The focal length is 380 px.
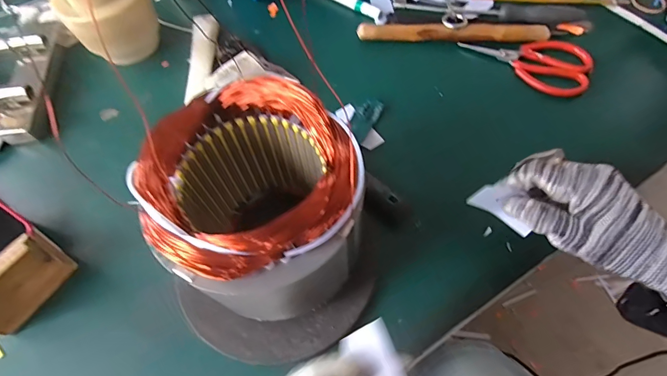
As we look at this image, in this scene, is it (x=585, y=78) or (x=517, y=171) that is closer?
(x=517, y=171)

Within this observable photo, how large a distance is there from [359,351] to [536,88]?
1.333 ft

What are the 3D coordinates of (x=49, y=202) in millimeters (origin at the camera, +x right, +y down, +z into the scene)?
(-338, 18, 451)

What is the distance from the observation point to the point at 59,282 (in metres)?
0.381

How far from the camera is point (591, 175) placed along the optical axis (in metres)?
0.285

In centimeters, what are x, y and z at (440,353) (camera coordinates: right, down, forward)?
(14.3, 22.0, 50.7)

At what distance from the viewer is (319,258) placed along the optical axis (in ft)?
0.821

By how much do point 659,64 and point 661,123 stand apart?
0.309 feet

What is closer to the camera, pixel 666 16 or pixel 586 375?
pixel 666 16

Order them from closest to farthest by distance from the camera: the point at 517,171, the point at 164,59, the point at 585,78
the point at 517,171
the point at 585,78
the point at 164,59

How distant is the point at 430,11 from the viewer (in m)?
0.538

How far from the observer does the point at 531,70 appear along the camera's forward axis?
486mm

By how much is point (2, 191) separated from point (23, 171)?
3.2cm

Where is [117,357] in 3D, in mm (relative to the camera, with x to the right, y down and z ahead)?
(-213, 166, 374)

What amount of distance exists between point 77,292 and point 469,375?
18.53 inches

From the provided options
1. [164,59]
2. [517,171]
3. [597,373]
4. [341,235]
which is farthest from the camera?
[597,373]

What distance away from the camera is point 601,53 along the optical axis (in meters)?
0.487

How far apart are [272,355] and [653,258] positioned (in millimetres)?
304

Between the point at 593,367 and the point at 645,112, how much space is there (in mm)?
741

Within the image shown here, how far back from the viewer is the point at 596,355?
910 mm

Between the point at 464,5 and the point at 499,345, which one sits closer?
the point at 464,5

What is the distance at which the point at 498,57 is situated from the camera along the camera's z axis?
49.8 cm

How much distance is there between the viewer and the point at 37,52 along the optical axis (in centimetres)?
51.8
